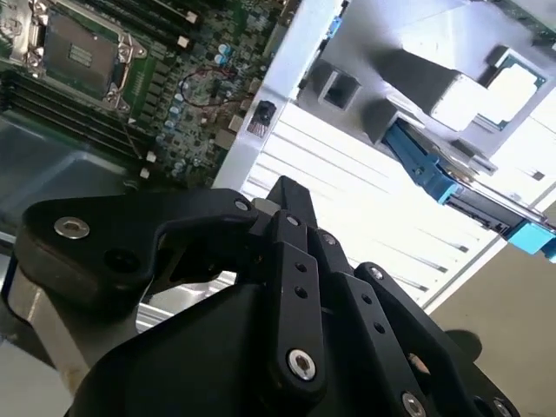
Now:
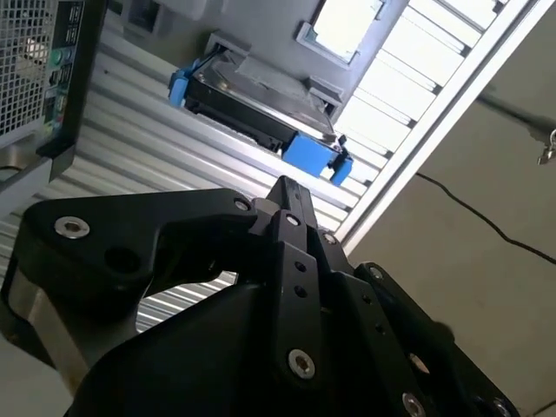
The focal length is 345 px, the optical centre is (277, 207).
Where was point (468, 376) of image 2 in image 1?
on the gripper
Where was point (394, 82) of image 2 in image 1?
[533, 144]
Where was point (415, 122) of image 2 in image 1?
[543, 178]
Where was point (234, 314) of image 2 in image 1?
on the gripper
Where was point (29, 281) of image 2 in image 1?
on the gripper
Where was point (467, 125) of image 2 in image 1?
hidden
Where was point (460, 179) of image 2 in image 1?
hidden
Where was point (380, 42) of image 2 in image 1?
[531, 112]
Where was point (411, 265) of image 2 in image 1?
hidden
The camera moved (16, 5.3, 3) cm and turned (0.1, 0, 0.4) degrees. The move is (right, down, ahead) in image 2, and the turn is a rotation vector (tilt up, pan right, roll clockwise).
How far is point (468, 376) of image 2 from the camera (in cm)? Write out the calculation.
Same point in image 1: it moves with the camera, so can't triangulate
Estimated depth ≈ 8.3 cm
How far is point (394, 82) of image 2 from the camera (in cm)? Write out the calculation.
Same point in image 1: (533, 144)
Lens distortion: small
With the camera's turn undone = (533, 144) rotated by (-0.1, 0, -0.4) degrees = (532, 143)
Parallax in x = 532 - 394 = 138 px
Pixels from centre = 532 - 277 = 255 px
Depth = (focal length × move right - pixels from centre × move ahead) / parallax = (345 × 16 - 255 × 3) / 138 = (5520 - 765) / 138 = 4755 / 138 = 34.5 cm
